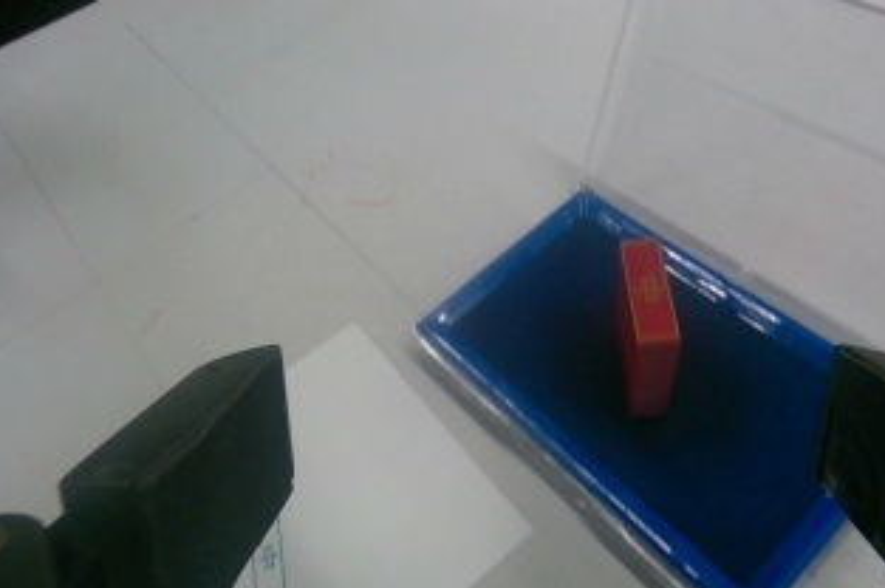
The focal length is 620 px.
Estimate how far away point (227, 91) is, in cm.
32.9
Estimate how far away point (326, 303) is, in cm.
24.1
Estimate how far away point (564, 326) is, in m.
0.200
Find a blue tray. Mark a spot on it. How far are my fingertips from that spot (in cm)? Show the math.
Where the fingertips would meet: at (545, 374), depth: about 11.2 cm
Blue tray: at (699, 476), depth: about 16.8 cm
Ahead = object depth - fingertip depth = 16.8 - 11.2 = 5.6 cm
Right of the fingertips: about 4.7 cm
Down from the fingertips: about 3.1 cm
Distance = sqrt(ahead^2 + right^2 + down^2) = sqrt(5.6^2 + 4.7^2 + 3.1^2) = 7.9 cm
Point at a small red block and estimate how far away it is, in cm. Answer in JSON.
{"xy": [648, 329], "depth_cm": 14.6}
